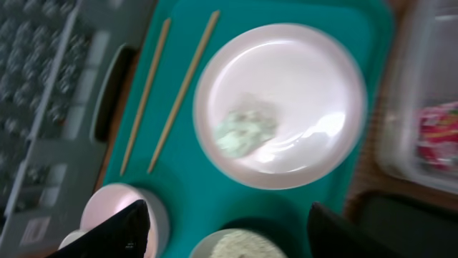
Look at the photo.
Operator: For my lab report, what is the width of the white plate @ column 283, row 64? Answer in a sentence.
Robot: The white plate @ column 283, row 64 is approximately 0.189 m in width.
